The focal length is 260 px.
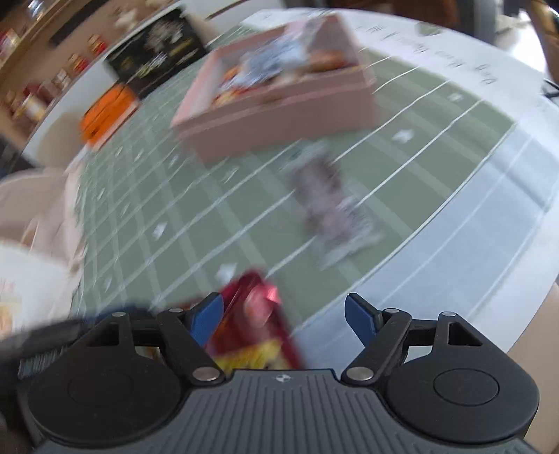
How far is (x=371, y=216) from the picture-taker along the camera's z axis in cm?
18.9

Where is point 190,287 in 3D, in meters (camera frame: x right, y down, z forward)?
(-0.081, 0.046, 0.217)

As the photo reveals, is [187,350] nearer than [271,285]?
Yes

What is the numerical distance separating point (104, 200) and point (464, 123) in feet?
1.66

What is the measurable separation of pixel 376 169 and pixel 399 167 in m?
0.02

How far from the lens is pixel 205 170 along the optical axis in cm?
28.2

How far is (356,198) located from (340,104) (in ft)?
0.28

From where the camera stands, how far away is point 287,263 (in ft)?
0.65

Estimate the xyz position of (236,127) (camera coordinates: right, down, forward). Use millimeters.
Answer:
(-45, -105, 237)

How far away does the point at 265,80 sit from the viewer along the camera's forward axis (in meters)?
0.26

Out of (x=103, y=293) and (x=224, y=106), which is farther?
(x=103, y=293)

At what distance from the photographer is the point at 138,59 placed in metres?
0.46

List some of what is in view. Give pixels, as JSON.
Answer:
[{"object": "red bag", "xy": [254, 335]}]

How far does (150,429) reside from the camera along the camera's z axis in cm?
3.4

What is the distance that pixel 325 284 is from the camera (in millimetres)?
178

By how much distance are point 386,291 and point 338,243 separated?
5.1 centimetres

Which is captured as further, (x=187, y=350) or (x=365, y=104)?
(x=365, y=104)

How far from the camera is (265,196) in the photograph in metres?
0.23
